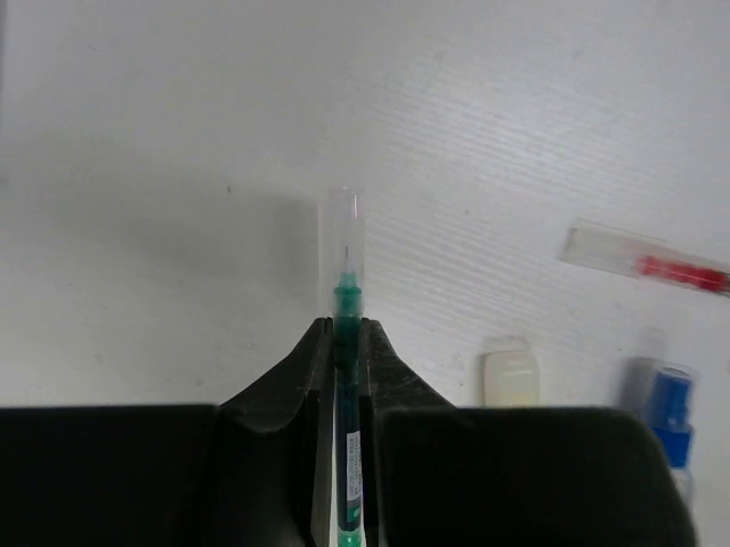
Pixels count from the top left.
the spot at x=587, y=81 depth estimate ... 6.8 inches.
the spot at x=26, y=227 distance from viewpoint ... 6.9 inches.
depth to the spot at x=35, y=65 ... 6.4 inches.
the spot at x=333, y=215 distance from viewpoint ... 7.1 inches.
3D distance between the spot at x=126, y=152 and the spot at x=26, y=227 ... 2.0 inches.
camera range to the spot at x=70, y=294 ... 7.2 inches.
